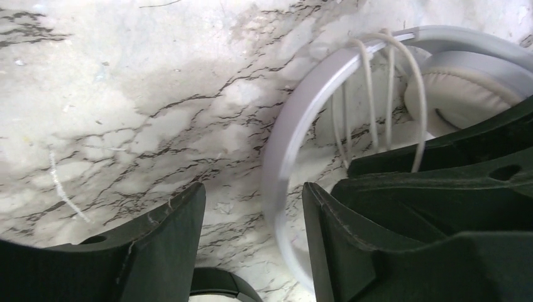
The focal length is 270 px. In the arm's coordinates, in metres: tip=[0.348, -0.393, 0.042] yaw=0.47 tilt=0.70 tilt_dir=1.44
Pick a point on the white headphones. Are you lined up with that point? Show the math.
White headphones: pixel (476, 69)
Going straight down, the gripper lands at: (241, 174)
Gap right in the picture ≈ 0.112 m
Gap up in the picture ≈ 0.063 m
Picture right, in the arm's axes = (cos(yaw), sin(yaw)) = (cos(0.47), sin(0.47)) = (0.892, 0.453)
Picture up, in the arm's axes = (-sin(yaw), cos(yaw)) = (-0.453, 0.892)
Move = gap right × picture right + gap up × picture up = 0.112 × (0.892, 0.453) + 0.063 × (-0.453, 0.892) = (0.071, 0.107) m
Target = tip + move = (0.348, -0.393) + (0.071, 0.107) = (0.419, -0.286) m
Distance to move = √(0.071² + 0.107²) = 0.128 m
Lined up (within 0.02 m)? 0.128 ≥ 0.02, so no
